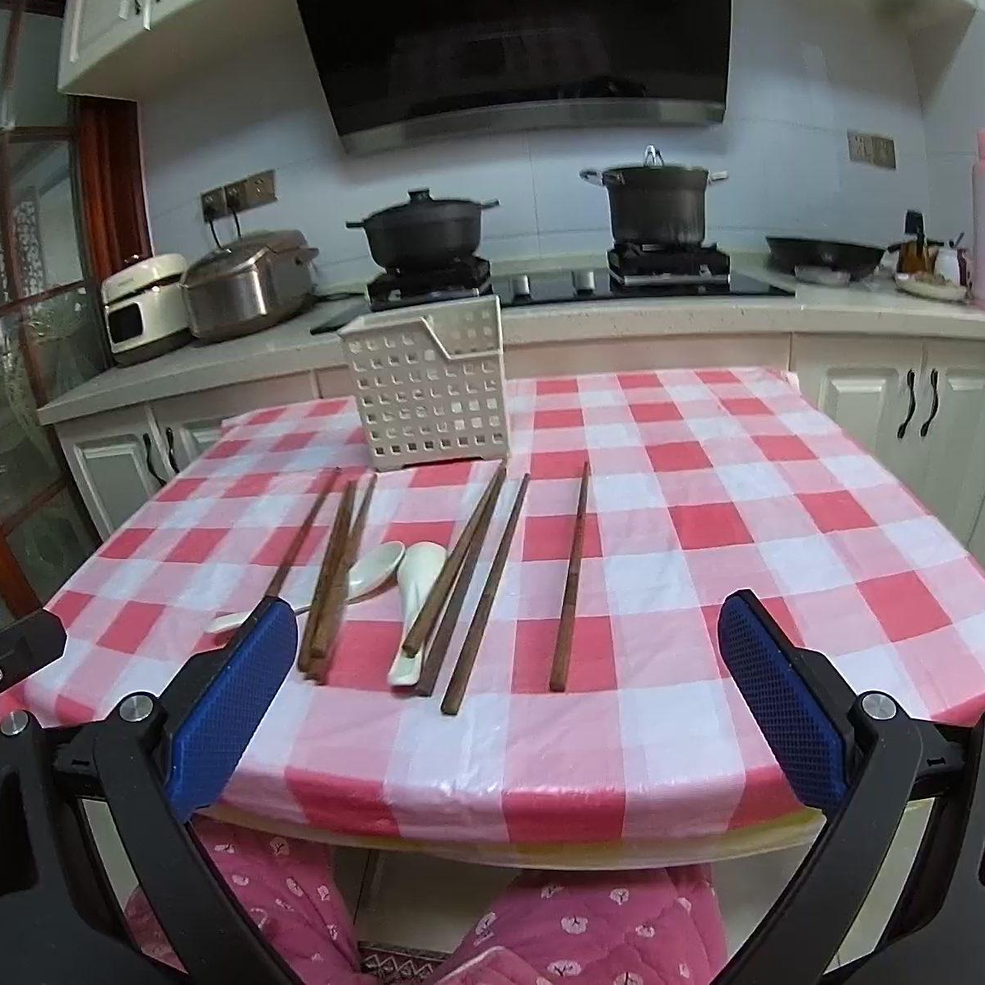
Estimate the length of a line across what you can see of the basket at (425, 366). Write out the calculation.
Physical size ≈ 14.3 cm
Edge pixels: (355, 394), (503, 375)
Apparent size = sqrt((503 - 355)^2 + (394 - 375)^2) = 149 px
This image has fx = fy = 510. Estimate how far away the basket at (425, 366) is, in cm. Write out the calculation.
Depth = focal length * physical size / apparent size = 510 * 14.3 / 149 = 48.9 cm
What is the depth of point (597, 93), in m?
0.907
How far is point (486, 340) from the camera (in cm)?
52.5
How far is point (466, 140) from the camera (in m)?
1.078
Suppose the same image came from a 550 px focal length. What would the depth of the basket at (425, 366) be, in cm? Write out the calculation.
Depth = focal length * physical size / apparent size = 550 * 14.3 / 149 = 52.8 cm
